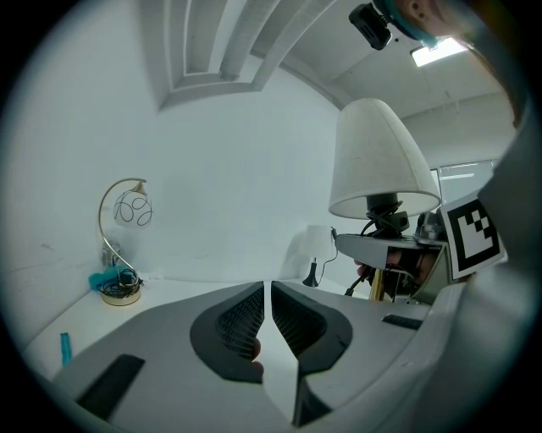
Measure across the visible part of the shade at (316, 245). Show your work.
Physical span ~ 17.3 cm
Endpoints: (316, 257), (318, 226)
Span in pixels = sqrt((318 - 316)**2 + (257 - 226)**2) = 31 px
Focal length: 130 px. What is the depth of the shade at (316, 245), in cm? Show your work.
Depth = focal length * physical span / span in pixels = 130 * 17.3 / 31 = 72.5 cm
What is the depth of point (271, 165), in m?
0.725
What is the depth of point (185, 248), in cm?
54.6
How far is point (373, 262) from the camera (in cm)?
11.3
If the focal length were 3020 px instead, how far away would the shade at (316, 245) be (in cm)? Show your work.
Depth = focal length * physical span / span in pixels = 3020 * 17.3 / 31 = 1685.4 cm
